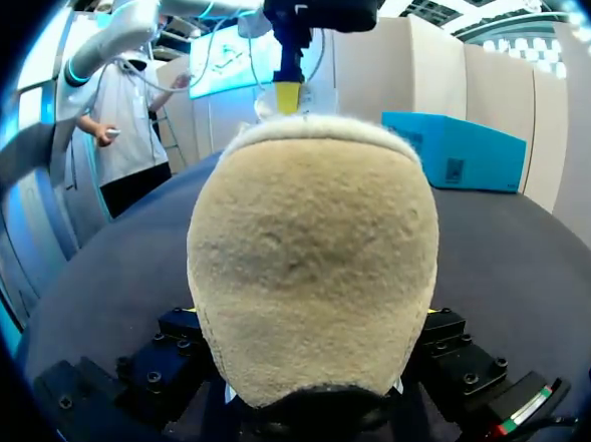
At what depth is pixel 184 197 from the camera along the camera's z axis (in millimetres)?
367

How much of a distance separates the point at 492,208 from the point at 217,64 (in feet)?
6.793

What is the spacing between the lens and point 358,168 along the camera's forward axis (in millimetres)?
47

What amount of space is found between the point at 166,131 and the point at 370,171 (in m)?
2.420

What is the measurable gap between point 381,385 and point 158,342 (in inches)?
3.24

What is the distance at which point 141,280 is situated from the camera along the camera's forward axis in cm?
17.0

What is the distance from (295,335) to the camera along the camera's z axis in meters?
0.049

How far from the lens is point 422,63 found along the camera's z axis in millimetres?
1099

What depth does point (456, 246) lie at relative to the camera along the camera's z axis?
0.181 m

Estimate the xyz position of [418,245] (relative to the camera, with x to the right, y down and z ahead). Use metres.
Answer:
(0.033, 0.006, 0.049)

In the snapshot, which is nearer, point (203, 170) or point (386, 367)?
point (386, 367)

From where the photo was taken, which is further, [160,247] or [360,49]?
[360,49]

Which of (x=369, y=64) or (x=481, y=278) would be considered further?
(x=369, y=64)

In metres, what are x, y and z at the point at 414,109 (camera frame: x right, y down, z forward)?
(0.922, -0.890, 1.305)

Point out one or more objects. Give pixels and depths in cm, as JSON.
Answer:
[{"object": "shoe", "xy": [315, 267], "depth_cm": 4.9}]

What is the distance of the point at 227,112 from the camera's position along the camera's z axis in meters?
1.669

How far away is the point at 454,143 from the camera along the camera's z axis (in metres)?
0.287

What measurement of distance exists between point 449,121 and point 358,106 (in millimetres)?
1566
